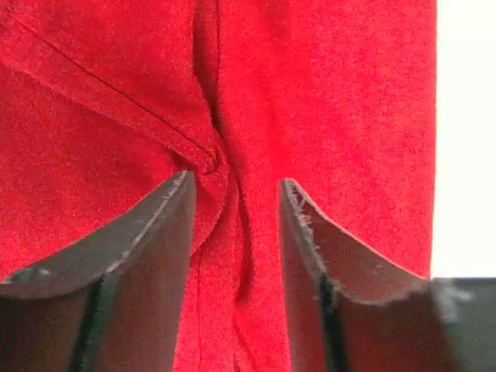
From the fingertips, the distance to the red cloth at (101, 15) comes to 7.4 cm.
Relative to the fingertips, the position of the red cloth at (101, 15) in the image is higher.
